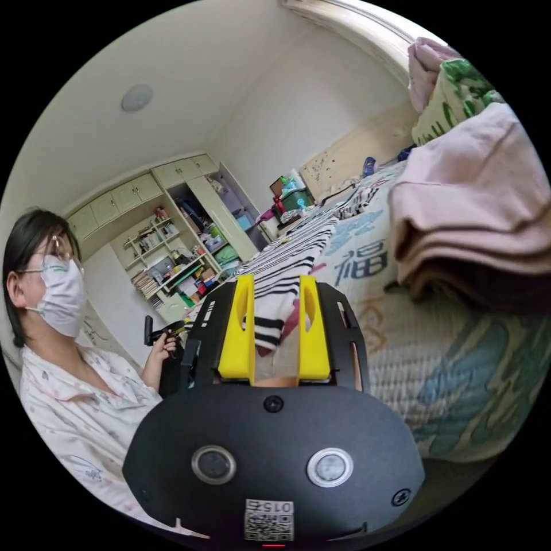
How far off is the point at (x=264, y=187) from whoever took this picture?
4.625 metres
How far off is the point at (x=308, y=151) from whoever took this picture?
3.360 metres
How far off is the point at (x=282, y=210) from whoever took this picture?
4.123 metres
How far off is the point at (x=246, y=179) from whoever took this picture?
4.771 metres
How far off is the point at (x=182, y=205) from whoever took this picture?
4.357 metres
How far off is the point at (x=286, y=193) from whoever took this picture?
3.874 metres
